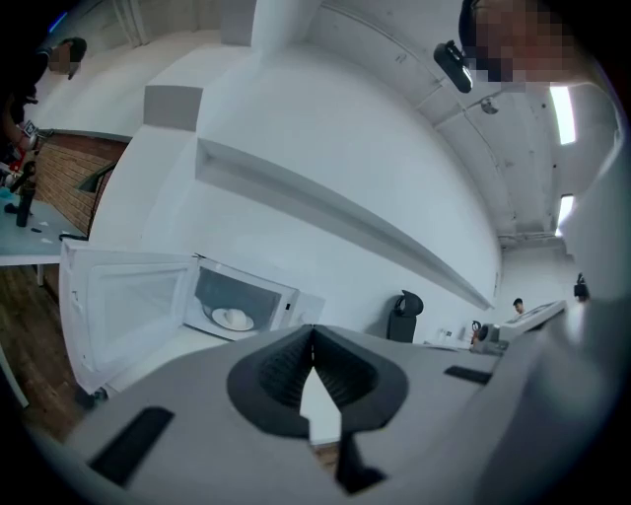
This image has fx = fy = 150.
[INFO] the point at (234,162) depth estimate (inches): 25.5
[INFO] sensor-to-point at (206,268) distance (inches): 15.6
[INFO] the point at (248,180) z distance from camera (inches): 27.5
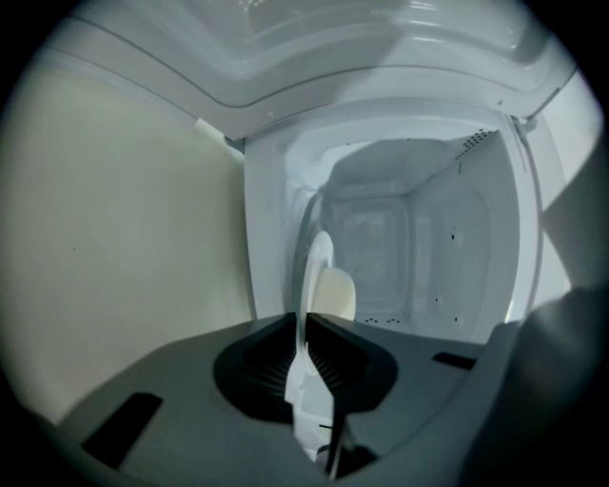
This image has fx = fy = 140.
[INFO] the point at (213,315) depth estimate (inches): 4.5
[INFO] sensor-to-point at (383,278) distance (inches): 11.3
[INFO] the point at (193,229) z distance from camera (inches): 4.1
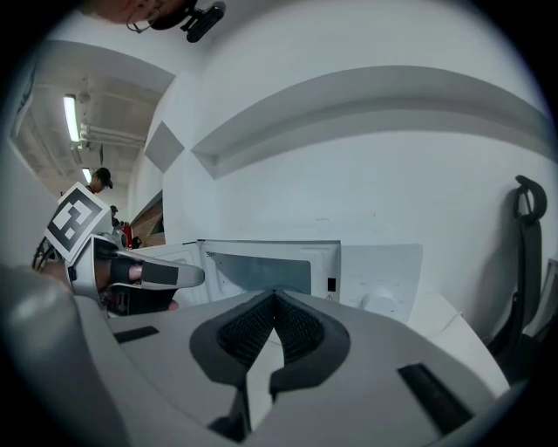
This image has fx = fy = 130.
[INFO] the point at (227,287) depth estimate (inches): 15.3
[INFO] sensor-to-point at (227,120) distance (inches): 17.1
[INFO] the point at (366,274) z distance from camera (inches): 5.5
